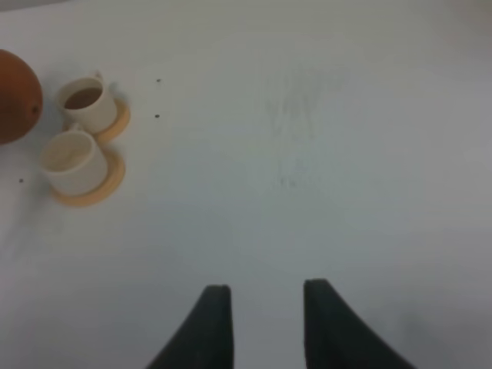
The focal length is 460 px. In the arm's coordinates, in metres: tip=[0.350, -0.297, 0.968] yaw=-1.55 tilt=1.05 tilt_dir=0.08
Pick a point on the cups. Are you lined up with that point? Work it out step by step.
Cups: pixel (71, 157)
Where the gripper would land if lowered straight down: below the image
Error right in the image ≈ -0.210 m
Error up in the image ≈ 0.276 m
Image right, in the arm's axes = (cos(yaw), sin(yaw)) = (cos(-1.55), sin(-1.55)) = (0.021, -1.000)
Image up, in the arm's axes = (-sin(yaw), cos(yaw)) = (1.000, 0.021)
Move = error right × image right + error up × image up = -0.210 × (0.021, -1.000) + 0.276 × (1.000, 0.021) = (0.272, 0.216) m
New position = tip + move = (0.350, -0.297) + (0.272, 0.216) = (0.622, -0.081) m
Length of the move = √(0.272² + 0.216²) = 0.347 m
Lined up (within 0.02 m)? 0.347 ≥ 0.02, so no
